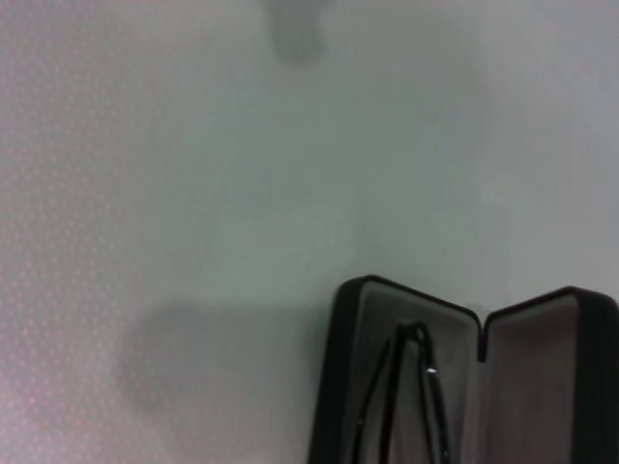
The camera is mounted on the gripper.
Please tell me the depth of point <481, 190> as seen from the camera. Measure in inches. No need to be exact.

Its depth is about 12 inches.

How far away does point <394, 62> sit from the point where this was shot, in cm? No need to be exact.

Roughly 29 centimetres from the viewpoint.

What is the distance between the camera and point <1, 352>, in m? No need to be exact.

Somewhere near 0.17 metres.

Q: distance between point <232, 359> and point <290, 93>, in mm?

Straight line: 112 millimetres.

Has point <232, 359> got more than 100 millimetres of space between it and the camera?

yep

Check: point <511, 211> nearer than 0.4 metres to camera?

yep

